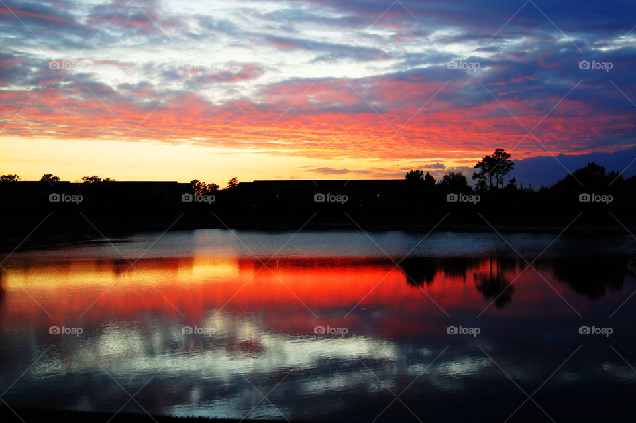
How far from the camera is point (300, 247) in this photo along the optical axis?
3256 cm

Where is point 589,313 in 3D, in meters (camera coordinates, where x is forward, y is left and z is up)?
(12.63, -6.62, -2.49)

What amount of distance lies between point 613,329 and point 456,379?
17.2 ft

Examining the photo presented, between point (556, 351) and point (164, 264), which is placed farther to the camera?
point (164, 264)

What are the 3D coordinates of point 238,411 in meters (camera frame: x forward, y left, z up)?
(6.68, 1.03, -2.57)

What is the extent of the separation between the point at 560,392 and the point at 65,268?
20.4m

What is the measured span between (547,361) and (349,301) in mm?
6336

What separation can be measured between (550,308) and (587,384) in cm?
588

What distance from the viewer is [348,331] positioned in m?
10.9

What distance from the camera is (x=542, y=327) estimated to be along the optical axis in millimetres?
11297

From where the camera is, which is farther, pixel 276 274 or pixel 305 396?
pixel 276 274

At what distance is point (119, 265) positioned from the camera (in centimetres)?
2316

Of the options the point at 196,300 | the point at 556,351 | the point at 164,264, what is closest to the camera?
the point at 556,351

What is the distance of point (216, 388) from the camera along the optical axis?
7504 millimetres

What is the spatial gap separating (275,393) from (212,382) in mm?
1090

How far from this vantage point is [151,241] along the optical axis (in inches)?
1558

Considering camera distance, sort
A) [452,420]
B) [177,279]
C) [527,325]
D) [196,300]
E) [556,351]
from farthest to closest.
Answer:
[177,279] → [196,300] → [527,325] → [556,351] → [452,420]

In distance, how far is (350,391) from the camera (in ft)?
24.2

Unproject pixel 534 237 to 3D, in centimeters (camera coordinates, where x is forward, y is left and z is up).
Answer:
(4222, -1759, -207)

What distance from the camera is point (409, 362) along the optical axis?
880 centimetres

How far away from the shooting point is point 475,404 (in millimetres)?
6941

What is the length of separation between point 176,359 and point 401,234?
40443mm
